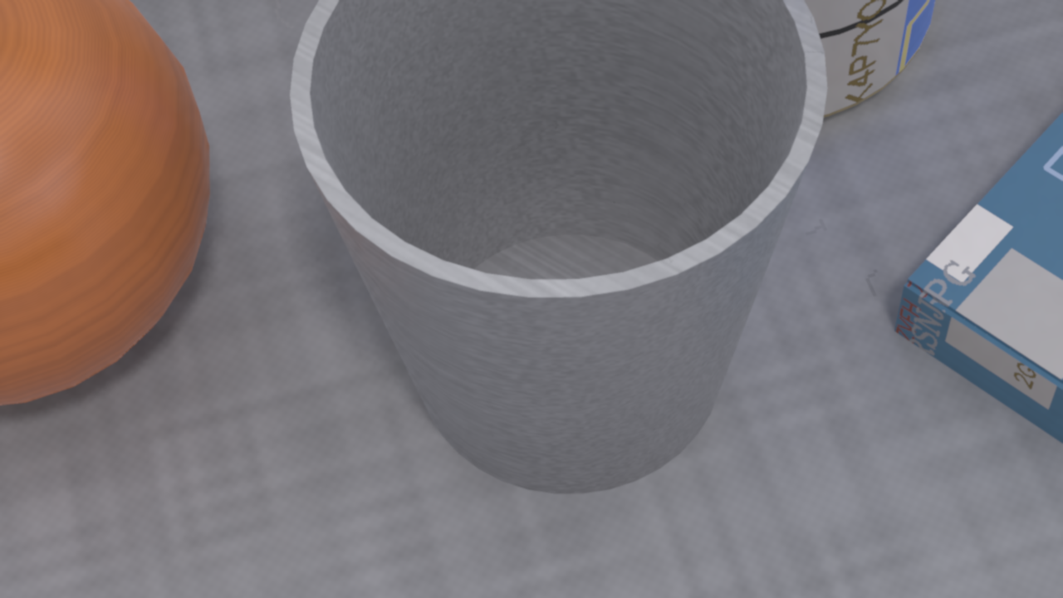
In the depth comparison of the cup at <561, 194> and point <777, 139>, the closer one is point <777, 139>.
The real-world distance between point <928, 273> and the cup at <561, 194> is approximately 69 mm.
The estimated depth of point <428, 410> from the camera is 357 mm.
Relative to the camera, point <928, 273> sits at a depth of 354 mm.
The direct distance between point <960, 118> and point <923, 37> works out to 18 mm.
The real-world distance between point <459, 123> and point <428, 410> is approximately 52 mm.
